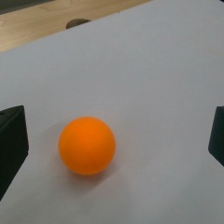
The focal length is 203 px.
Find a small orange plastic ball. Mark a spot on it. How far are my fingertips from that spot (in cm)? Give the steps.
Where the fingertips would meet: at (115, 115), depth ≈ 11.2 cm
Small orange plastic ball: at (86, 145), depth ≈ 13.1 cm
Forward = object depth − fingertip depth = 13.1 − 11.2 = 1.9 cm
Right of the fingertips ≈ -1.7 cm
Down from the fingertips ≈ 1.9 cm
Total distance = √(forward² + right² + down²) = √(1.9² + (-1.7)² + 1.9²) = 3.2 cm
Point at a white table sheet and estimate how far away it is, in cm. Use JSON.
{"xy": [160, 70], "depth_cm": 23.0}
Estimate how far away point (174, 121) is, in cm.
19.1
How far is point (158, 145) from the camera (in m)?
0.17
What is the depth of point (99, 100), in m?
0.20
